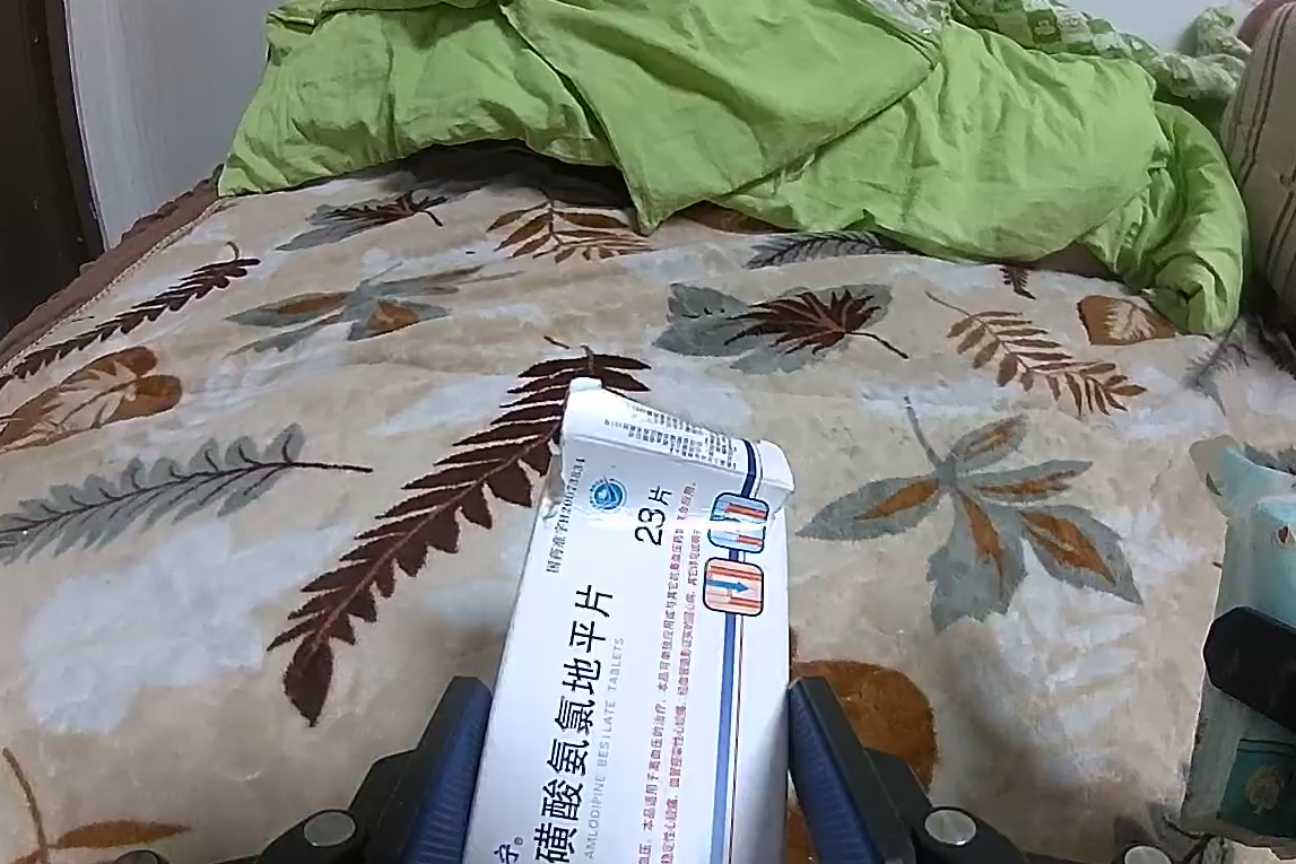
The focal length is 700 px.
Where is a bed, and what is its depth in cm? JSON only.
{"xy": [192, 575], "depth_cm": 21.7}
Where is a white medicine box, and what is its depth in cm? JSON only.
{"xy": [644, 722], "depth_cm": 11.0}
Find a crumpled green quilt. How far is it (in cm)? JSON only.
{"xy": [723, 89], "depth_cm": 46.5}
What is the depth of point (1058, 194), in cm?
50.7
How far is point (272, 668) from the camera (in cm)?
19.1
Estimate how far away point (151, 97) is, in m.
0.702
